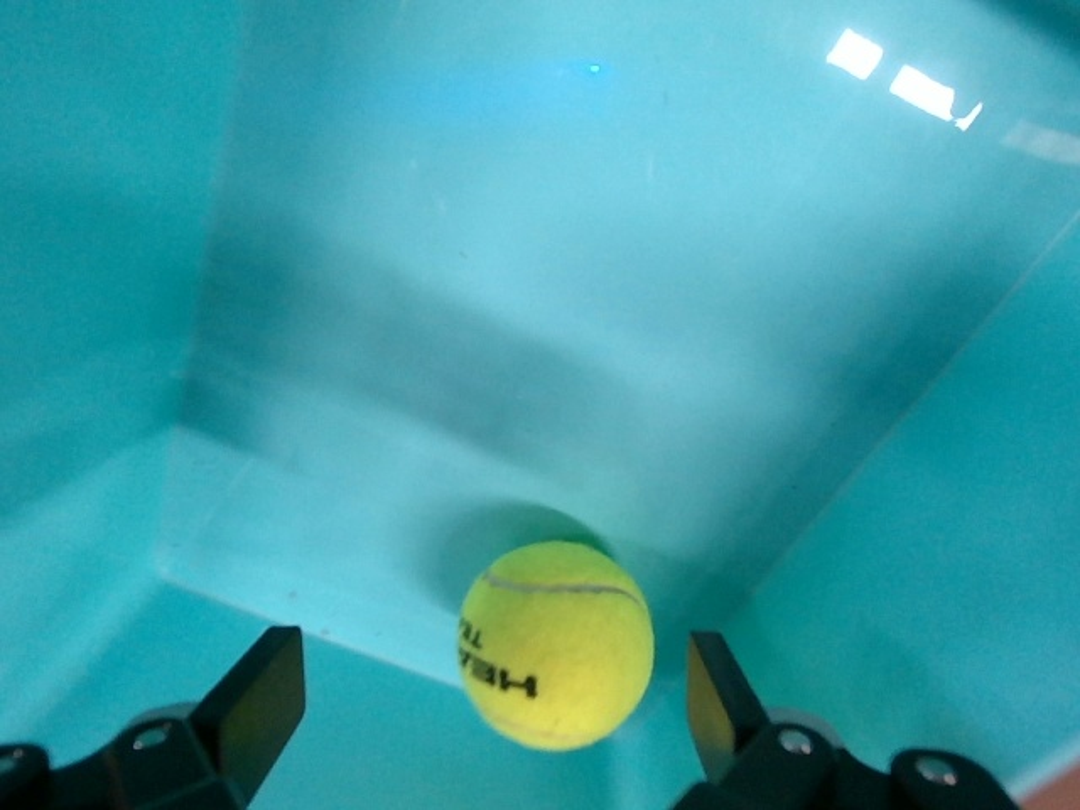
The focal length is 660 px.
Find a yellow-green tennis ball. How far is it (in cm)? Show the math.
Position in the image: (557, 625)
Edge pixels: (556, 540), (556, 750)
Size in pixels = 750 - 540 = 210 px
Actual size ≈ 6.1 cm
Distance from the camera = focal length · actual size / size in pixels = 660 · 6.1 / 210 = 19.2 cm
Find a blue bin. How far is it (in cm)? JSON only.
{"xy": [388, 294], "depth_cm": 19.0}
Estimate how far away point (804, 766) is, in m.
0.10
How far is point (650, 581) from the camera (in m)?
0.24
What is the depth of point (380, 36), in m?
0.16
